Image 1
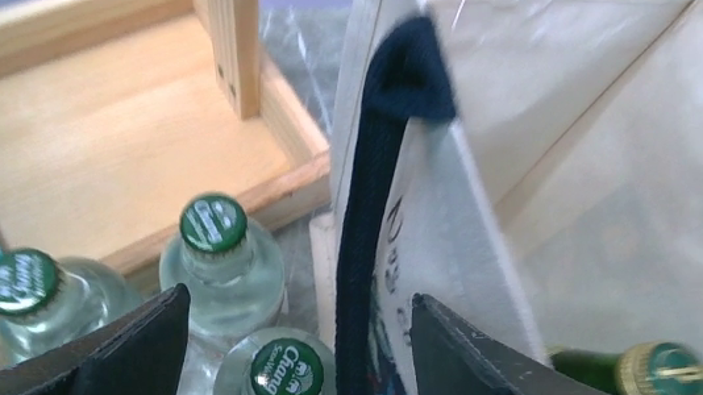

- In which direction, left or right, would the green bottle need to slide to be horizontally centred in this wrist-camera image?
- left
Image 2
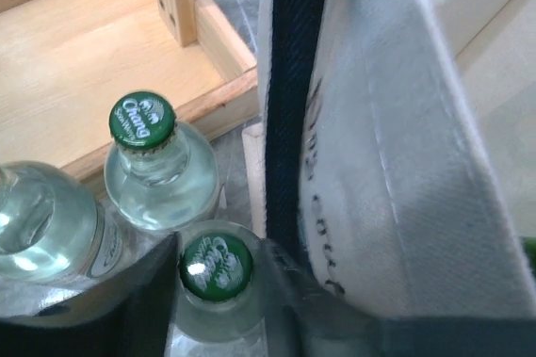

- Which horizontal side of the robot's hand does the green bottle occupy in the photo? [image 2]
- left
